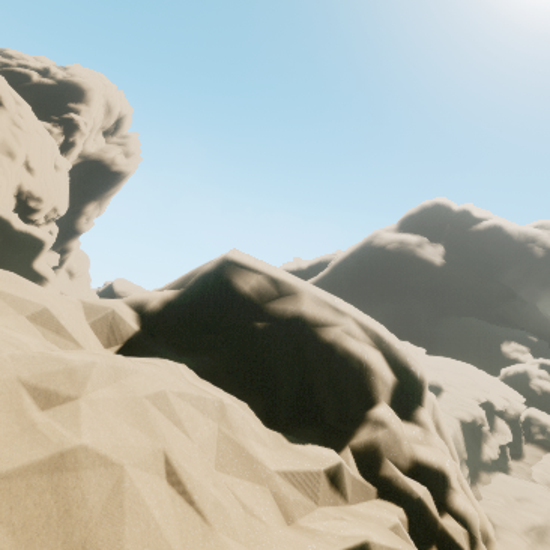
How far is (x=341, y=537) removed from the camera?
4115 millimetres

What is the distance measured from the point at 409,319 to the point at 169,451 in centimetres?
6679

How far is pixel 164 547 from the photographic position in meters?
2.98

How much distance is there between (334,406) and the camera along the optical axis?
19.4ft

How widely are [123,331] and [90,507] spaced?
9.07 ft

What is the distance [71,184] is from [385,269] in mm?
50089

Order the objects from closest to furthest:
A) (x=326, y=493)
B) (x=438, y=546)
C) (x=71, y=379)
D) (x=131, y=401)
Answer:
(x=71, y=379) < (x=131, y=401) < (x=326, y=493) < (x=438, y=546)

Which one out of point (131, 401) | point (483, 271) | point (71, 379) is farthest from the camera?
point (483, 271)

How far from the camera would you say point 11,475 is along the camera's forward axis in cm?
261

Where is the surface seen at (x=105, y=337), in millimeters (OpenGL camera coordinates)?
(-1741, -633, -5282)

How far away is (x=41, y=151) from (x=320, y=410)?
50510mm

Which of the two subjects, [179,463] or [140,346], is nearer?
[179,463]

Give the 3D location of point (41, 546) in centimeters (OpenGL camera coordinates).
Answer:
(-111, -130, -257)

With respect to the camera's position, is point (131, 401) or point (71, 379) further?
point (131, 401)

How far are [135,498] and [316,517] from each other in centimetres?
196

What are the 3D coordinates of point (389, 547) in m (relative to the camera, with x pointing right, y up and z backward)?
(0.99, -2.26, -4.19)

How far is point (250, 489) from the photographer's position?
13.5 feet

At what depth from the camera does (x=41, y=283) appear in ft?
123

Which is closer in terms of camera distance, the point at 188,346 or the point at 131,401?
the point at 131,401

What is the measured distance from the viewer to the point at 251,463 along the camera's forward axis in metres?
4.35

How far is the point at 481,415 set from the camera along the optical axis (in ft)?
120

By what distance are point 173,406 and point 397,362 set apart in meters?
3.91

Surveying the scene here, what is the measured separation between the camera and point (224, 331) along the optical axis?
6.00 m
